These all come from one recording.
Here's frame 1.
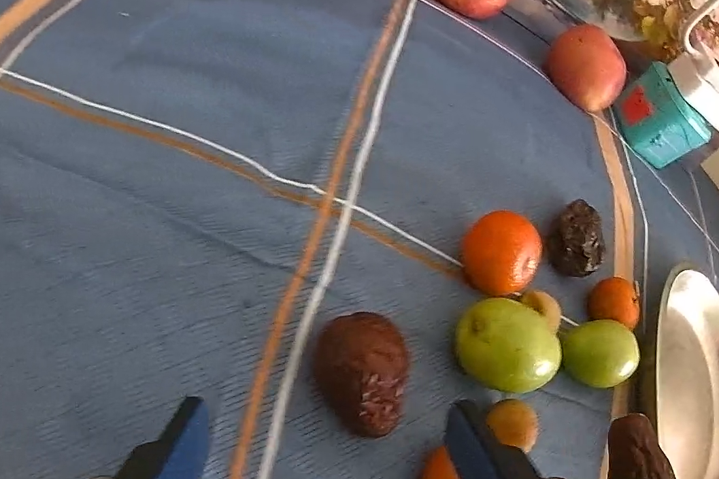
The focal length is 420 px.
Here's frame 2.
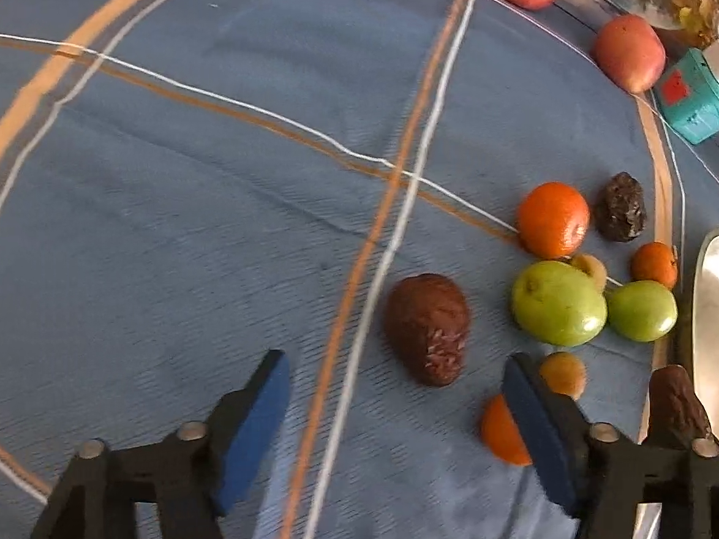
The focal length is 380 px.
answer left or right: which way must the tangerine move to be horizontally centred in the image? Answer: Left.
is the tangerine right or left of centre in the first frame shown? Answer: Right.
